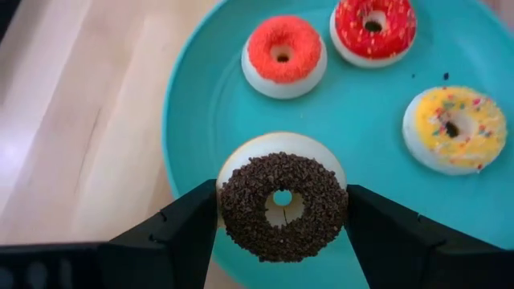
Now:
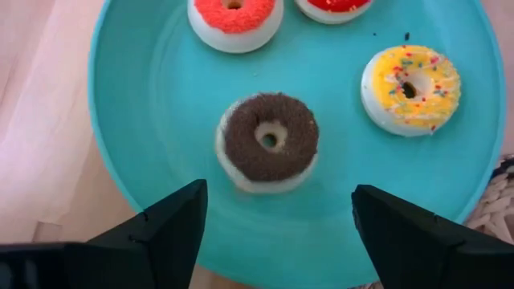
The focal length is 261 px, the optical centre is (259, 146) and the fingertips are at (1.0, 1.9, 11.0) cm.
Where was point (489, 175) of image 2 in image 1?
out of view
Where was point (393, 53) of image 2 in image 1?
[435, 95]
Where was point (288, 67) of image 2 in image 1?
[332, 109]
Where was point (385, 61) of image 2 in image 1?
[427, 103]
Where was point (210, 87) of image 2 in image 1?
[262, 129]
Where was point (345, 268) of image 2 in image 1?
out of view
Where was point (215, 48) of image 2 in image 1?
[267, 95]
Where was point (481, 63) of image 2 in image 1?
out of view
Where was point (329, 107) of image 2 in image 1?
[372, 147]
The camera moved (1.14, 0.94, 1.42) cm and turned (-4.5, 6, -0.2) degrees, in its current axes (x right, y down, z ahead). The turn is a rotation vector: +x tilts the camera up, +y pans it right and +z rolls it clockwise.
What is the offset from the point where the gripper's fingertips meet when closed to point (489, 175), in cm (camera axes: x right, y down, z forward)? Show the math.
Same point in image 1: out of view, so can't triangulate
Depth by eye ≈ 11.9 cm
Right of the camera ≈ 10.7 cm
Down from the camera ≈ 1.3 cm
From the fingertips = (right, down, depth) - fingertips = (10.7, 1.3, 11.9) - (1.0, 1.9, 11.0) = (9.7, -0.6, 0.9) cm
Between the fingers? no
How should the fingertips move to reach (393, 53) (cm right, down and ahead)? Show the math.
Same point in image 1: (435, 95)
Lens distortion: small
Without the rotation = (435, 95) rotated by (4.5, -6, 0.2) degrees = (401, 78)
Disparity in y = 78 - 53 = 25 px
Pixels from centre = 78 - 146 = -68 px
Depth = (focal length · move down - pixels from centre · move ahead) / disparity = (261 · 0.94 - (-68) · 1.42) / 25 = (245.34 - (-96.56)) / 25 = 341.9 / 25 = 13.7 cm
Right of the camera = (x - centre x) · depth / focal length = (393 - 259) · 13.7 / 261 = 7.0 cm
Down from the camera = (y - centre y) · depth / focal length = (53 - 146) · 13.7 / 261 = -4.9 cm
From the fingertips = (right, down, depth) - fingertips = (7.0, -4.9, 13.7) - (1.0, 1.9, 11.0) = (6.0, -6.8, 2.7) cm
Between the fingers? no
